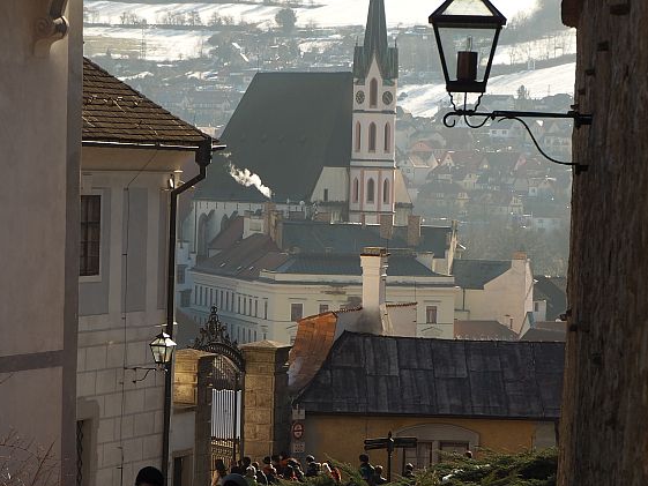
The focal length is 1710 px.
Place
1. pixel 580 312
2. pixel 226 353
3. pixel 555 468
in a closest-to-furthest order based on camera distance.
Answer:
pixel 580 312, pixel 555 468, pixel 226 353

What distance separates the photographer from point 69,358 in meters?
16.3

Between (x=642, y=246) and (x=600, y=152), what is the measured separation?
233cm

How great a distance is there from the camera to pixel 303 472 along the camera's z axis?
2610 cm

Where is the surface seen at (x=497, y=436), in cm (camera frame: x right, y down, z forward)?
(385, 431, 3811)

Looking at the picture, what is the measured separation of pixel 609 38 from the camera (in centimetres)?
658

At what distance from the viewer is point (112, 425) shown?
925 inches

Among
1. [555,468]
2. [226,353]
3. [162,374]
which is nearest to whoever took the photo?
[555,468]

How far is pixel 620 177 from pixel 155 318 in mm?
19663

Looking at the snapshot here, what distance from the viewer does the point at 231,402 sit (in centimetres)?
3992

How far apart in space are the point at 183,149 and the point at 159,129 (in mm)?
459

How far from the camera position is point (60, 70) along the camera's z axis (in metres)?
16.3

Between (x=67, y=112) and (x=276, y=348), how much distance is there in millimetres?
18352

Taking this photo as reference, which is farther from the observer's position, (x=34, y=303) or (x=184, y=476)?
(x=184, y=476)

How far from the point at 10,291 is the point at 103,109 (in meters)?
8.95

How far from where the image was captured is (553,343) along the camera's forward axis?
140ft

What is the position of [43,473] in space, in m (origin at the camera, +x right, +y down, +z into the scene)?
(-2.52, 2.08, 15.36)

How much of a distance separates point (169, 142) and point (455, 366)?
56.9ft

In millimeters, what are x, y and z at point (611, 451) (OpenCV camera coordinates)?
(934, 679, 5584)

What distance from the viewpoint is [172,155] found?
2514 cm

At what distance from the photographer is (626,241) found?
551 centimetres

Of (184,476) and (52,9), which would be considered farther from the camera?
(184,476)
